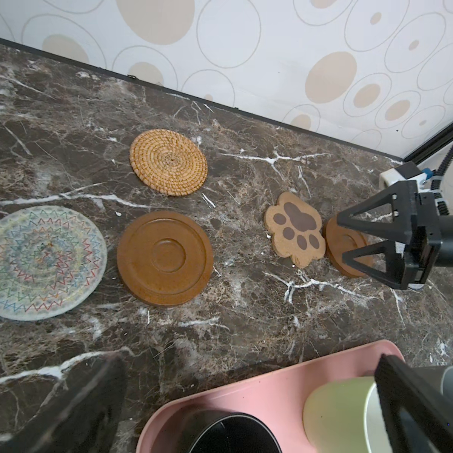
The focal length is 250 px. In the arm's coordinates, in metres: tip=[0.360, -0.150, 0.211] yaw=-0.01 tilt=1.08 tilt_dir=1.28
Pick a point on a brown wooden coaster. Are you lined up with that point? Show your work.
Brown wooden coaster: pixel (165, 260)
Where the gripper would land if it went straight down: (154, 387)
Gap right in the picture ≈ -0.011 m, after correcting for the viewing angle (in raw pixels, the point is right of the landing spot)
Gap up in the picture ≈ 0.120 m
Picture right, in the arm's axes = (cos(yaw), sin(yaw)) = (cos(-0.01), sin(-0.01)) = (1.000, -0.010)
Picture up, in the arm's axes = (-sin(yaw), cos(yaw)) = (0.010, 1.000)
Move = gap right × picture right + gap up × picture up = -0.011 × (1.000, -0.010) + 0.120 × (0.010, 1.000) = (-0.010, 0.120) m
Target = tip + move = (0.360, -0.150) + (-0.010, 0.120) = (0.350, -0.030) m
Length of the move = √((-0.010)² + 0.120²) = 0.120 m
Lined up (within 0.02 m)? 0.120 ≥ 0.02, so no
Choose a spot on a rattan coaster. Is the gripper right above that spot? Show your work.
Rattan coaster: pixel (168, 161)
Where the gripper would land if it went straight down: (154, 387)
Gap right in the picture ≈ -0.031 m, after correcting for the viewing angle (in raw pixels, the point is right of the landing spot)
Gap up in the picture ≈ 0.257 m
Picture right, in the arm's axes = (cos(yaw), sin(yaw)) = (cos(-0.01), sin(-0.01)) = (1.000, -0.010)
Picture up, in the arm's axes = (-sin(yaw), cos(yaw)) = (0.010, 1.000)
Move = gap right × picture right + gap up × picture up = -0.031 × (1.000, -0.010) + 0.257 × (0.010, 1.000) = (-0.028, 0.257) m
Target = tip + move = (0.360, -0.150) + (-0.028, 0.257) = (0.332, 0.107) m
Length of the move = √((-0.028)² + 0.257²) = 0.259 m
Lined up (within 0.02 m)? 0.259 ≥ 0.02, so no
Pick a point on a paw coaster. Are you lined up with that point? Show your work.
Paw coaster: pixel (293, 222)
Where the gripper would land if it went straight down: (154, 387)
Gap right in the picture ≈ 0.178 m
Gap up in the picture ≈ 0.219 m
Picture right, in the arm's axes = (cos(yaw), sin(yaw)) = (cos(-0.01), sin(-0.01)) = (1.000, -0.010)
Picture up, in the arm's axes = (-sin(yaw), cos(yaw)) = (0.010, 1.000)
Move = gap right × picture right + gap up × picture up = 0.178 × (1.000, -0.010) + 0.219 × (0.010, 1.000) = (0.180, 0.217) m
Target = tip + move = (0.360, -0.150) + (0.180, 0.217) = (0.540, 0.067) m
Length of the move = √(0.180² + 0.217²) = 0.282 m
Lined up (within 0.02 m)? 0.282 ≥ 0.02, so no
